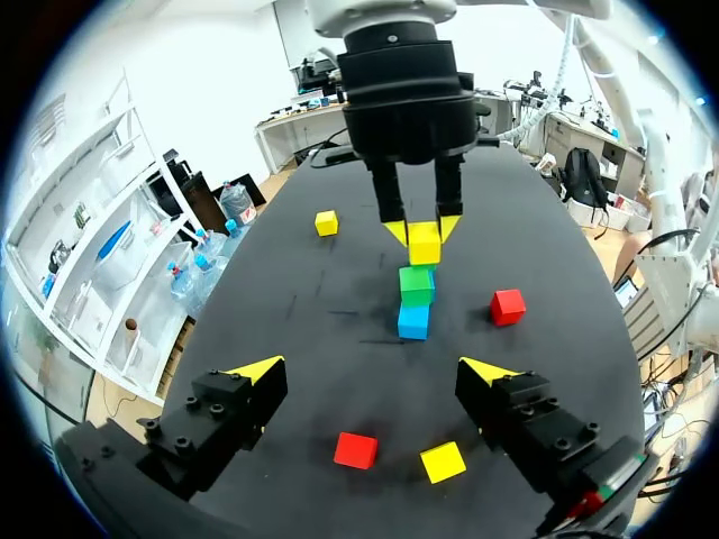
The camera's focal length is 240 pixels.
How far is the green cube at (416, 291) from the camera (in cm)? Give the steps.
Actual size ≈ 4.1 cm
Edge pixels: (415, 266), (418, 306)
Apparent size = √((418 − 415)² + (306 − 266)²) = 40 px
Depth = focal length × actual size ÷ apparent size = 240 × 4.1 ÷ 40 = 24.6 cm
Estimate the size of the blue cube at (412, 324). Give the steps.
Actual size ≈ 3.4 cm
Edge pixels: (412, 338), (414, 306)
Apparent size = √((414 − 412)² + (338 − 306)²) = 32 px
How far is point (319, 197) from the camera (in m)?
0.50
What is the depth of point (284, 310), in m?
0.31
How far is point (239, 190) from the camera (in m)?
1.71
